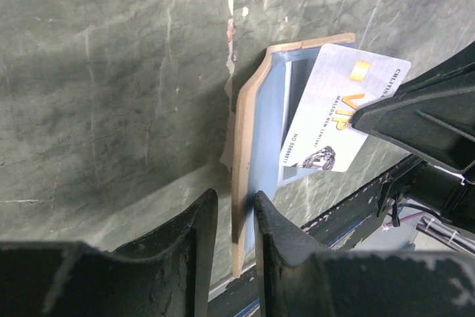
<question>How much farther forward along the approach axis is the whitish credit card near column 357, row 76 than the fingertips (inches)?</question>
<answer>2.3 in</answer>
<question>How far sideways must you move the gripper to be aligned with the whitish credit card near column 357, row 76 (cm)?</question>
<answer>6.8 cm to the right</answer>
